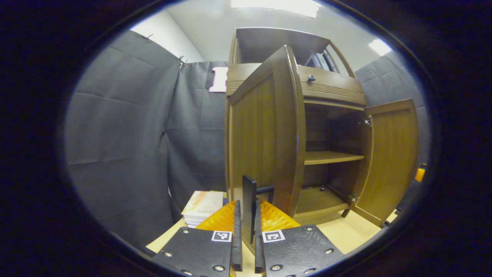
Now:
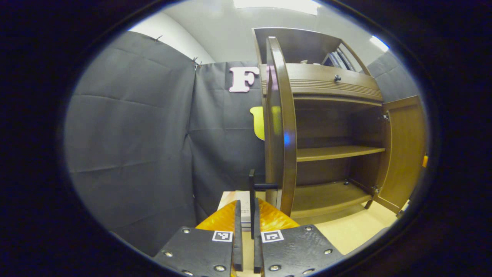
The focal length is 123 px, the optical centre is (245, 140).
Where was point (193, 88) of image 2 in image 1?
[175, 87]
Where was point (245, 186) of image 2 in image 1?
[219, 187]
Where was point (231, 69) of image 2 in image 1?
[214, 69]
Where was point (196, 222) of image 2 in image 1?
[172, 219]
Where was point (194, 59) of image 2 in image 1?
[180, 57]
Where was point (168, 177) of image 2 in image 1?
[144, 173]
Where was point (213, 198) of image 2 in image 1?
[186, 196]
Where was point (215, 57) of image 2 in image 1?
[204, 56]
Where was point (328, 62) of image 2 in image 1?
[310, 63]
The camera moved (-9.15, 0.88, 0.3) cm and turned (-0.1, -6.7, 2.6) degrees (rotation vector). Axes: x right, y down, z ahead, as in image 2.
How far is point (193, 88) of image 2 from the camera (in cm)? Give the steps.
Match in image 1: (175, 87)
Lens distortion: too large to triangulate
Estimated depth ≈ 105.6 cm
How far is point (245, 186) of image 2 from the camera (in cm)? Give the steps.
Match in image 1: (219, 187)
Lens distortion: too large to triangulate
Estimated depth ≈ 105.1 cm
